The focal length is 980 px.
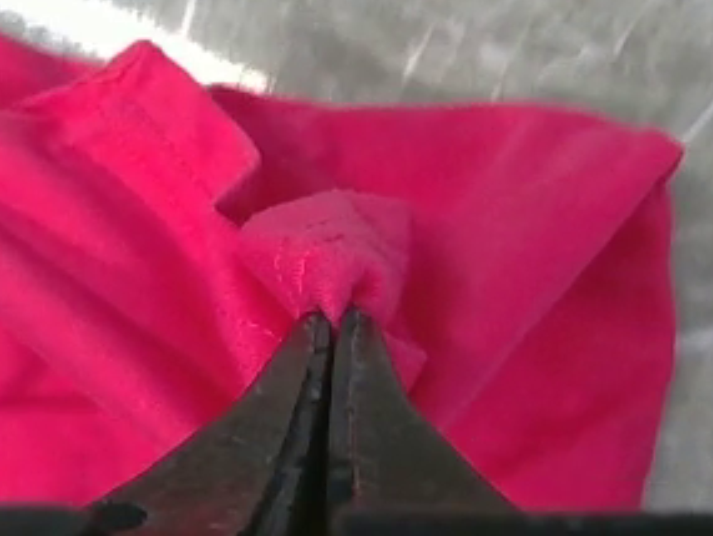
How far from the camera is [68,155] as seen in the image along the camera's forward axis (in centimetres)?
24.5

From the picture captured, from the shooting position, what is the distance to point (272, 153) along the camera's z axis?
0.264 meters

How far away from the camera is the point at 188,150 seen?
0.787 ft

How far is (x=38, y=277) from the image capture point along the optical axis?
0.787 feet

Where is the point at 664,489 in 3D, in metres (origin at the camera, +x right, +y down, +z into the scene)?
(0.088, 0.063, 0.281)

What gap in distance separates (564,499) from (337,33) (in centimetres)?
14.3

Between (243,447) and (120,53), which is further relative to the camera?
(120,53)

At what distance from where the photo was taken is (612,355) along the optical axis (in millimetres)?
269

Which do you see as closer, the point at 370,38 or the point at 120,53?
the point at 120,53

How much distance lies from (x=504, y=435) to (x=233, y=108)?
0.378 feet

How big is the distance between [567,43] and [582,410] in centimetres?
10.1

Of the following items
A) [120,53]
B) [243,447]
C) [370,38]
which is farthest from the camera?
[370,38]

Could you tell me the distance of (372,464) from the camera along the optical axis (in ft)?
0.288

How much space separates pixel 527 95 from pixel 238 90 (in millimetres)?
81

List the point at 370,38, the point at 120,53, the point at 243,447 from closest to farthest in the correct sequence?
1. the point at 243,447
2. the point at 120,53
3. the point at 370,38

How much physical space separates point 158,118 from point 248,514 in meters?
0.180

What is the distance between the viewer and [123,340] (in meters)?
0.240

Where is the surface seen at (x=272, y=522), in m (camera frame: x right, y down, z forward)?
(-0.006, 0.020, 0.077)

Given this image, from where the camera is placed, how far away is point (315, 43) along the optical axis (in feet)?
0.894

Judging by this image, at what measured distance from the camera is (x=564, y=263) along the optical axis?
0.244 m

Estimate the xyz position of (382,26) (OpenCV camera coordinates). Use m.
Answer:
(0.007, -0.068, 0.272)

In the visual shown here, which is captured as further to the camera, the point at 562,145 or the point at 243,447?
the point at 562,145

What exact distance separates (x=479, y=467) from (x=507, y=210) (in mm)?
70
